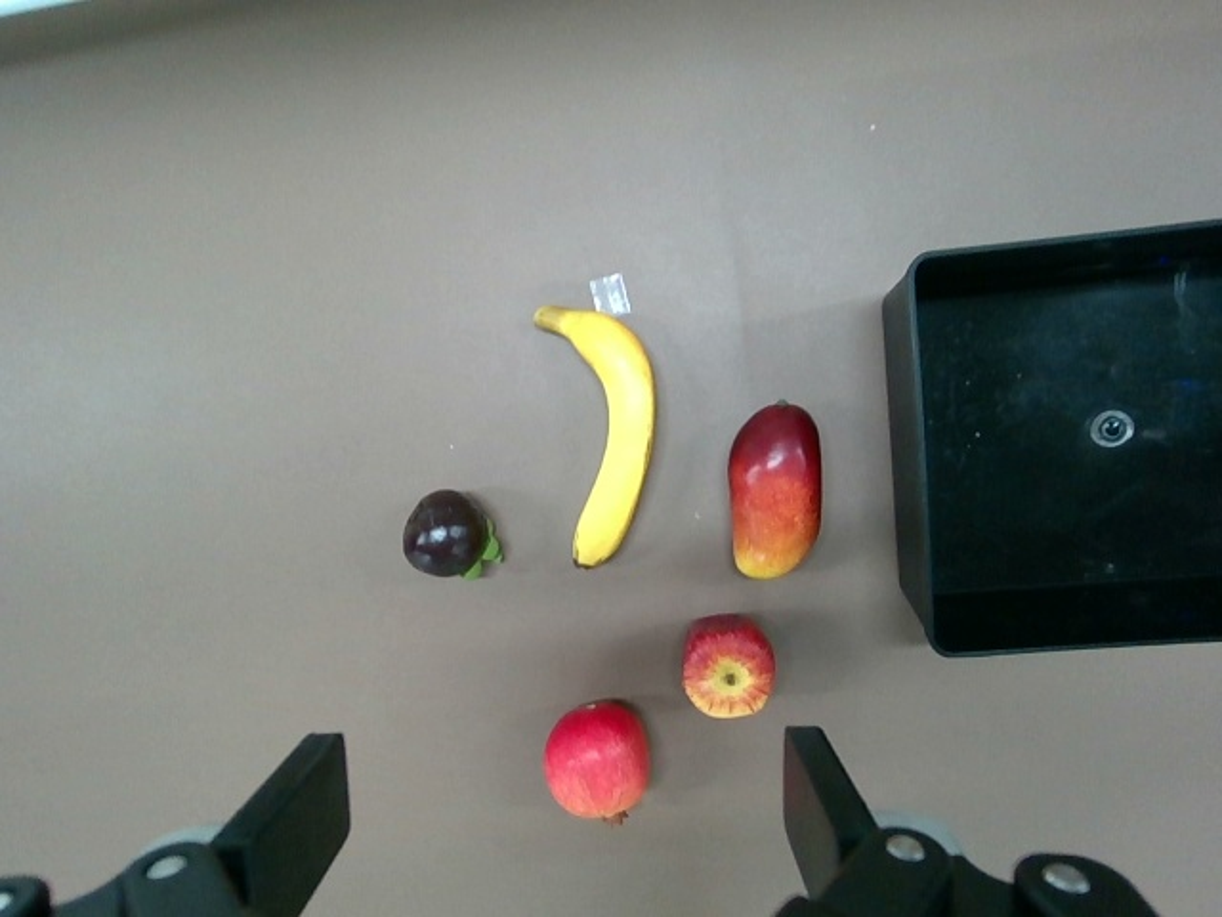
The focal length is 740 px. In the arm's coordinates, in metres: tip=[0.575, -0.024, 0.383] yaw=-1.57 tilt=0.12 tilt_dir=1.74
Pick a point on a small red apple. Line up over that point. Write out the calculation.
Small red apple: pixel (728, 654)
Going straight down, the gripper lands at: (663, 494)
Error right in the image ≈ 0.045 m
Error up in the image ≈ -0.100 m
Image right, in the arm's axes = (cos(yaw), sin(yaw)) = (cos(-1.57), sin(-1.57)) = (0.001, -1.000)
Image up, in the arm's axes = (-sin(yaw), cos(yaw)) = (1.000, 0.001)
Move = error right × image right + error up × image up = 0.045 × (0.001, -1.000) + (-0.100) × (1.000, 0.001) = (-0.100, -0.045) m
Goal = tip + move = (0.575, -0.024) + (-0.100, -0.045) = (0.475, -0.069) m
Length of the move = √((-0.100)² + (-0.045)²) = 0.110 m
Lined up already (within 0.02 m)? 0.110 ≥ 0.02, so no
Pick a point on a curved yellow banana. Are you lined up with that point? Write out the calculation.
Curved yellow banana: pixel (604, 342)
Going straight down, the gripper lands at: (663, 494)
Error right in the image ≈ -0.038 m
Error up in the image ≈ 0.110 m
Image right, in the arm's axes = (cos(yaw), sin(yaw)) = (cos(-1.57), sin(-1.57)) = (0.001, -1.000)
Image up, in the arm's axes = (-sin(yaw), cos(yaw)) = (1.000, 0.001)
Move = error right × image right + error up × image up = -0.038 × (0.001, -1.000) + 0.110 × (1.000, 0.001) = (0.110, 0.038) m
Goal = tip + move = (0.575, -0.024) + (0.110, 0.038) = (0.685, 0.014) m
Length of the move = √(0.110² + 0.038²) = 0.116 m
Lined up (within 0.02 m)? 0.116 ≥ 0.02, so no
